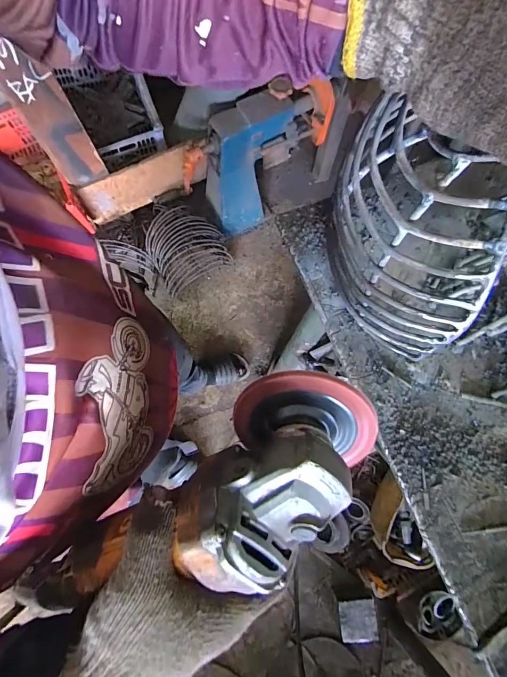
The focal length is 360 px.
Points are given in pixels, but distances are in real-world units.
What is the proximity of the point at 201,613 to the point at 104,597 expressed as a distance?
0.056m

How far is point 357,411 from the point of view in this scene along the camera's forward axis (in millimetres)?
238

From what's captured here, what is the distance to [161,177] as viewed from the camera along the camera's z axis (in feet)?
4.055

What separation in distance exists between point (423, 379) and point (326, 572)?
3.296ft

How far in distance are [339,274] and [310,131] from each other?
36.73 inches

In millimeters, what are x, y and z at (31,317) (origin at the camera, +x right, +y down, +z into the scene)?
(-133, -12, 218)

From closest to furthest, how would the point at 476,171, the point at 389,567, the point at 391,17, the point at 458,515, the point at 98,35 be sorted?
the point at 391,17, the point at 98,35, the point at 458,515, the point at 476,171, the point at 389,567

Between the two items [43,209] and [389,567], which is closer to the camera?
[43,209]

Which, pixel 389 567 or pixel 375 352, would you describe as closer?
pixel 375 352

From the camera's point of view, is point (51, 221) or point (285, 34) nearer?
point (285, 34)

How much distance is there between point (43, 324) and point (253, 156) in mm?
1037

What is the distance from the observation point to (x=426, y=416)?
356 millimetres

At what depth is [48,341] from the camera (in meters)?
0.220

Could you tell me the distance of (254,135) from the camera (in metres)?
1.062

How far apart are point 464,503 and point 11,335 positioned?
15.06 inches

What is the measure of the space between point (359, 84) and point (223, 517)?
118.3 centimetres

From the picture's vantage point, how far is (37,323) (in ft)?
0.719

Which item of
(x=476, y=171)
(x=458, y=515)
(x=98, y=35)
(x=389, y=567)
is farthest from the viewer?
(x=389, y=567)

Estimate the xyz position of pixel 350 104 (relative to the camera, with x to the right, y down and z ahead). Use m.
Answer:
(0.285, -0.684, 1.068)

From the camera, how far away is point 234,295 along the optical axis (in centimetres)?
134.1

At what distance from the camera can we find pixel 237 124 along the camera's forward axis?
1020 millimetres

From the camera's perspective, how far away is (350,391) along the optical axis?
22.9 cm

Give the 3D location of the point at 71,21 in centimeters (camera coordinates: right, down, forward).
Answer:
(-10.9, -19.0, 21.9)
